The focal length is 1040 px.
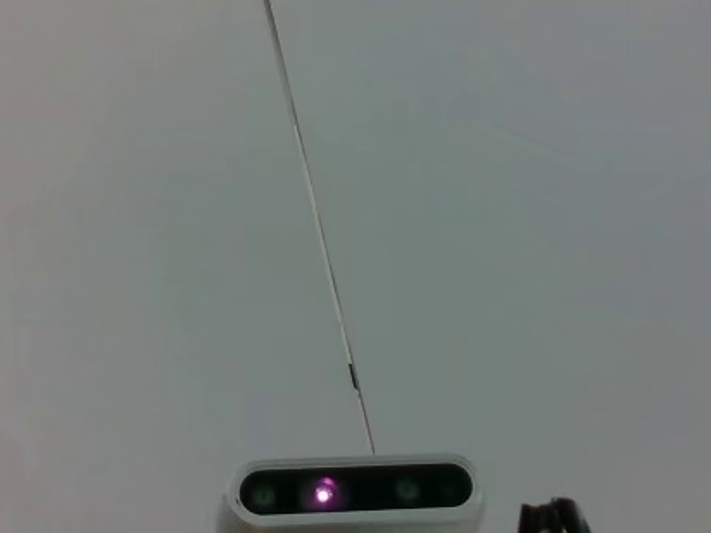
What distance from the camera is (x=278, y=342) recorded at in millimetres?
787

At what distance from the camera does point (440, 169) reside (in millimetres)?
812

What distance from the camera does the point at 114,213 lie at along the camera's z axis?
2.596 feet

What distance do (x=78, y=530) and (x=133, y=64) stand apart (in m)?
0.35

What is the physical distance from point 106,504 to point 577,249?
40.5 centimetres

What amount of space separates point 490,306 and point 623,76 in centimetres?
21.1

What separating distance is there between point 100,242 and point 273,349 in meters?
0.15

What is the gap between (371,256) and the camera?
800mm

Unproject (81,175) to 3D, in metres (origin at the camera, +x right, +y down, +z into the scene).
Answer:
(-0.205, -0.068, 0.793)

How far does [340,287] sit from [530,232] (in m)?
0.15

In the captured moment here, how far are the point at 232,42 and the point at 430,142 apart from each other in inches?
6.70

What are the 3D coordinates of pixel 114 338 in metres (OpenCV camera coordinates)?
(-0.179, 0.054, 0.780)

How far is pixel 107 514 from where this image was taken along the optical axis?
76.5 centimetres

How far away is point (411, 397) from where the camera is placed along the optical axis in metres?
0.79

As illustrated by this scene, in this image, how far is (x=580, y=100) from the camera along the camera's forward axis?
82.6cm

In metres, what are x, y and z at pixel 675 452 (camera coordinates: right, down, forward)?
(0.245, 0.143, 0.796)

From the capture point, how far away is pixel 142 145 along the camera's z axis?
798 mm

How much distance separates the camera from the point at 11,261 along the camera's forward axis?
0.78m
